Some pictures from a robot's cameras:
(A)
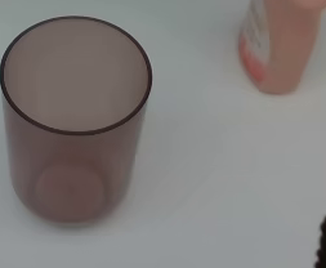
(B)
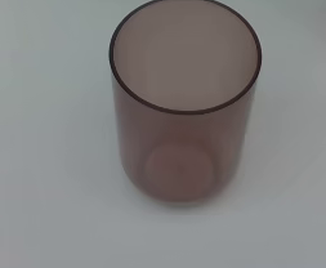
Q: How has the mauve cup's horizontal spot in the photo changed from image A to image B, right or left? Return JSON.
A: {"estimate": "right"}
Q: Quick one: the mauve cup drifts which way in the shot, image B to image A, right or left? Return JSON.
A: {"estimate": "left"}
